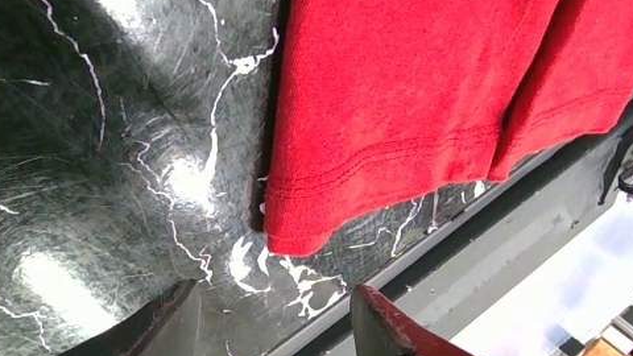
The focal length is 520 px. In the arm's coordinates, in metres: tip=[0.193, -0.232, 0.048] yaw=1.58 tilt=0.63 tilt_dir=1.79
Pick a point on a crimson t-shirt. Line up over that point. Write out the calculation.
Crimson t-shirt: pixel (425, 53)
Where the gripper would land: (208, 220)
Gap right in the picture ≈ 0.083 m
Gap up in the picture ≈ 0.041 m
Picture right, in the arm's axes = (cos(yaw), sin(yaw)) = (cos(1.58), sin(1.58)) = (-0.009, 1.000)
Picture up, in the arm's axes = (-sin(yaw), cos(yaw)) = (-1.000, -0.009)
Move = gap right * picture right + gap up * picture up = 0.083 * (-0.009, 1.000) + 0.041 * (-1.000, -0.009) = (-0.042, 0.083) m
Goal = tip + move = (0.193, -0.232) + (-0.042, 0.083) = (0.151, -0.149) m
Distance to move = sqrt((-0.042)^2 + 0.083^2) = 0.093 m
Lined up already (within 0.02 m)? 0.093 >= 0.02, so no
